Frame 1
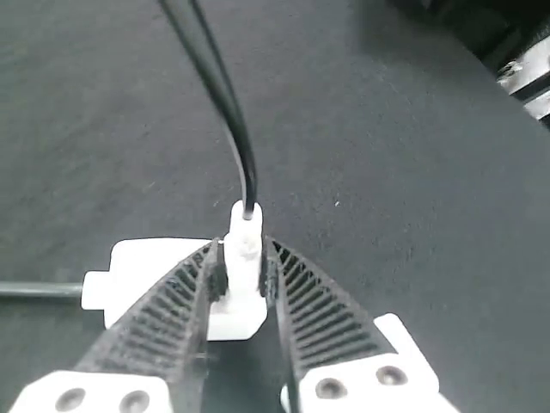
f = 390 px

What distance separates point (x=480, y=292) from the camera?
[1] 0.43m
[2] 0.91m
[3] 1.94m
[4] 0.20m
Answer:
[4] 0.20m
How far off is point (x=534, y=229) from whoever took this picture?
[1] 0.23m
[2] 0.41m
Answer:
[1] 0.23m
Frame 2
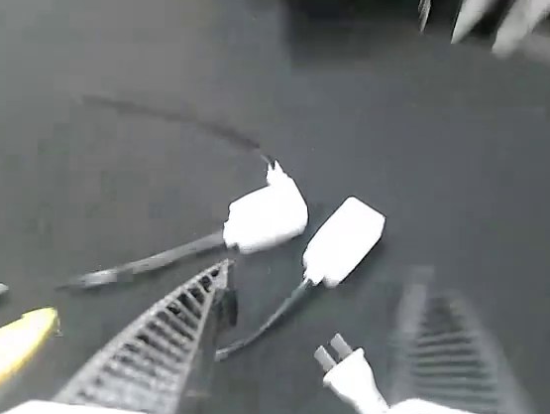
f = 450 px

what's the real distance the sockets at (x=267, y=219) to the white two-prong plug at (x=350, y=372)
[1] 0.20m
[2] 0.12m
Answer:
[2] 0.12m
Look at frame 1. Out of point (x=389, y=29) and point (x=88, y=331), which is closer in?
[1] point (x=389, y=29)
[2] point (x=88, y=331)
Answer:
[2] point (x=88, y=331)
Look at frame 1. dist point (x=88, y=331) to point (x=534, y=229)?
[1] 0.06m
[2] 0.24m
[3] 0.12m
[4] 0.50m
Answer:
[2] 0.24m
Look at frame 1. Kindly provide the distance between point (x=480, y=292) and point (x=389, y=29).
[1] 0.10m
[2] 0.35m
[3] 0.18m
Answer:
[3] 0.18m
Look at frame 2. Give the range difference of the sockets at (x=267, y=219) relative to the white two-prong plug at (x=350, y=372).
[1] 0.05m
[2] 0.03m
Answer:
[1] 0.05m
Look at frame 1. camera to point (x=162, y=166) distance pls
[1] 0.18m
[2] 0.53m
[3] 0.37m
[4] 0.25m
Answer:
[1] 0.18m
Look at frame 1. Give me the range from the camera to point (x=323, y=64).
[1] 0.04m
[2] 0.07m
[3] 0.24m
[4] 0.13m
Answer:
[3] 0.24m
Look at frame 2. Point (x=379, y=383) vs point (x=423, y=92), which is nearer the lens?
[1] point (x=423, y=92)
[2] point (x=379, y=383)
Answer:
[2] point (x=379, y=383)
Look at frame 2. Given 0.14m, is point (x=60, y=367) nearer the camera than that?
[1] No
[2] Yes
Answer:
[1] No
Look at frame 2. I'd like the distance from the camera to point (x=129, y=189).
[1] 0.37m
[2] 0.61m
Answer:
[1] 0.37m
